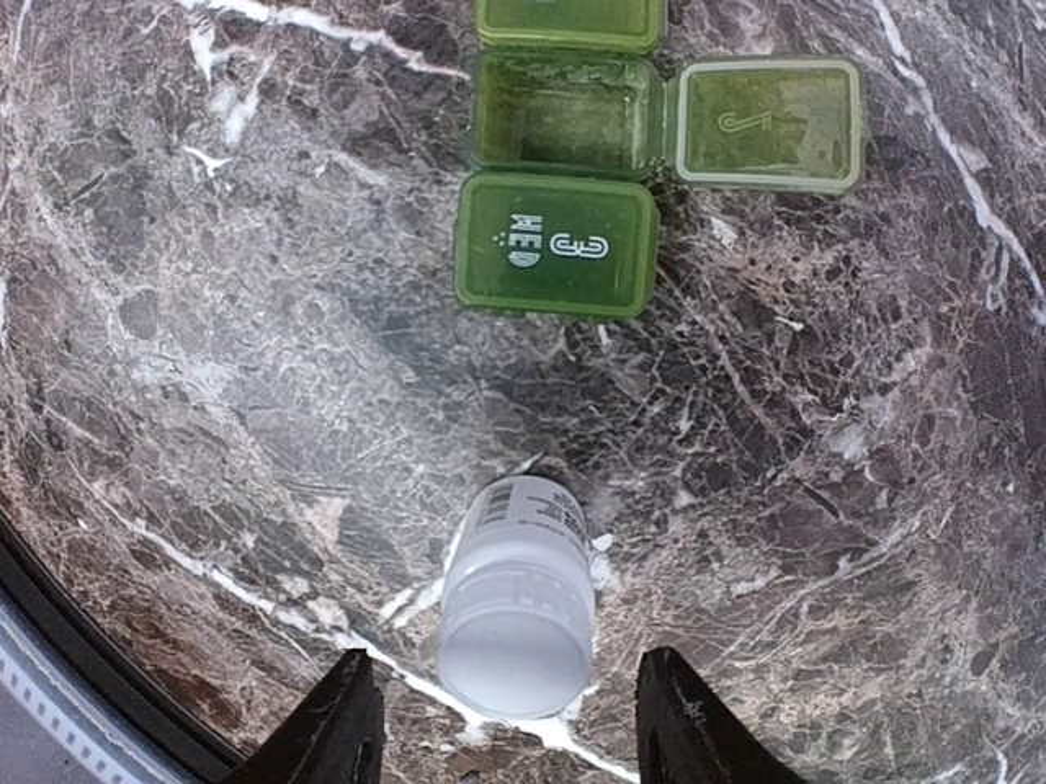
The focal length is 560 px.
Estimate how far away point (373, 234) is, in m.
0.136
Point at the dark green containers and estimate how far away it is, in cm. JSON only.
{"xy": [559, 160], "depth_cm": 11.9}
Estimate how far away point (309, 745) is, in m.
0.062
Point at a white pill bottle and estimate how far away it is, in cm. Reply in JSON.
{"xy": [515, 598], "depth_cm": 9.2}
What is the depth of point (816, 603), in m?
0.149
